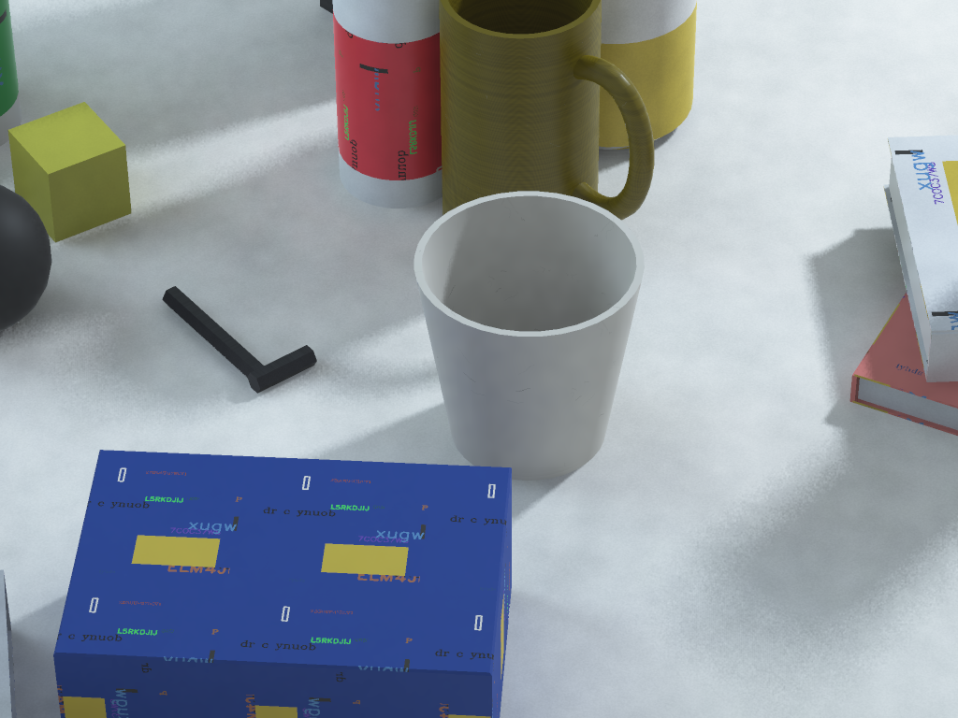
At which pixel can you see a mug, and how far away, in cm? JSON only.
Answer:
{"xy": [532, 103], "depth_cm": 141.3}

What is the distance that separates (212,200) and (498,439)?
0.703 feet

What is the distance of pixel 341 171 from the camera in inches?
59.19

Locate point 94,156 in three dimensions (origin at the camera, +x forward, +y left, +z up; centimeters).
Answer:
(146.4, 15.8, 8.3)

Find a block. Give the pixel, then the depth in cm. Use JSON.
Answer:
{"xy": [70, 170], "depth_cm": 146.0}

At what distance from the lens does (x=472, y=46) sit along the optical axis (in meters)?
1.402

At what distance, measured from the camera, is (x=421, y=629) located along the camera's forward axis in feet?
3.995

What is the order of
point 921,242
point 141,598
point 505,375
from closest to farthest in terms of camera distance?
1. point 141,598
2. point 505,375
3. point 921,242

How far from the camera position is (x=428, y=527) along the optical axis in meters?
1.256

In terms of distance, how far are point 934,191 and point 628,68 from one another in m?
0.143

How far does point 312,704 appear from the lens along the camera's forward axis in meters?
1.217

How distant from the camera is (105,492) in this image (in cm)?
127.1

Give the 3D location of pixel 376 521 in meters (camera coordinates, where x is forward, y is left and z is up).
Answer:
(1.259, 0.036, -0.058)

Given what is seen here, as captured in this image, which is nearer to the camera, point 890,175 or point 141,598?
point 141,598

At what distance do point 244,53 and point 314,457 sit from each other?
0.270m

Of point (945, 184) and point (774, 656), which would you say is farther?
point (945, 184)

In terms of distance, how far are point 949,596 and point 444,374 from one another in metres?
0.207

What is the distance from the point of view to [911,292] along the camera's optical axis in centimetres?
142.6

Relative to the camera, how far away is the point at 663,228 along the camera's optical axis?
1483 millimetres
